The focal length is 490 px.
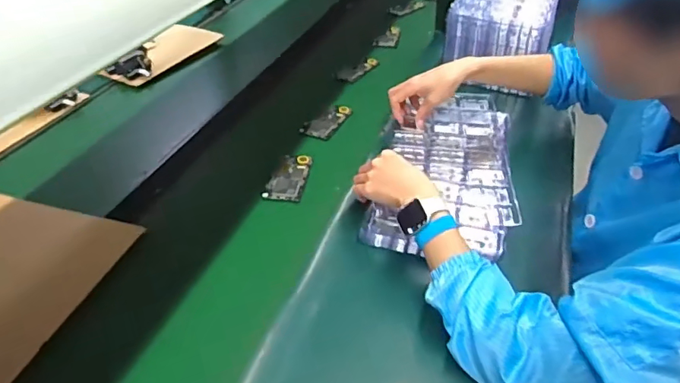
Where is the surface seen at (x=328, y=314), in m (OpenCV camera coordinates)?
(-0.015, 0.162, 0.650)

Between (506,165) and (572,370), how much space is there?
16.16 inches

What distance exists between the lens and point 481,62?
85.1 centimetres

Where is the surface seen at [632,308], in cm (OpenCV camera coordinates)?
(27.5, 11.0, 46.2)

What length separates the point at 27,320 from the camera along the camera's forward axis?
0.632 meters

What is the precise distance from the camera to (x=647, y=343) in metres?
0.453

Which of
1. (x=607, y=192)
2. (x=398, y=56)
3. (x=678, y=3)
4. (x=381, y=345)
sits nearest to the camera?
(x=678, y=3)

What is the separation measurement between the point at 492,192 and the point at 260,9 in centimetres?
110.0

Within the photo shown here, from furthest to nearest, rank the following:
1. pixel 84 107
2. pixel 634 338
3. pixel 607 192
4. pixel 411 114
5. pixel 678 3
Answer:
pixel 84 107 > pixel 411 114 > pixel 607 192 > pixel 634 338 > pixel 678 3

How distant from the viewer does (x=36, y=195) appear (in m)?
0.843

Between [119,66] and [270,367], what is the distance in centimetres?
82.5

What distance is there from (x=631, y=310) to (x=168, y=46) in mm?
1102

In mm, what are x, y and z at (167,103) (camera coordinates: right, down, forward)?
(-392, -200, 1126)

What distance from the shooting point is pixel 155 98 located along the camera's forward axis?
44.22 inches

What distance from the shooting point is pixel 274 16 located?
4.877 feet

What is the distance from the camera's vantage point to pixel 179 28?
4.095ft

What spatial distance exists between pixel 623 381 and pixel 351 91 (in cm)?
75.5

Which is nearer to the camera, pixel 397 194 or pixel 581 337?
pixel 581 337

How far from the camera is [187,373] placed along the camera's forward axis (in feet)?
2.033

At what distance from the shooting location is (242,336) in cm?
65.4

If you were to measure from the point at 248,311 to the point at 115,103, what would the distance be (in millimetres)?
641

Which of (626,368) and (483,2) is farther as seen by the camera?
(483,2)

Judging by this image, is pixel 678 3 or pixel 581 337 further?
pixel 581 337
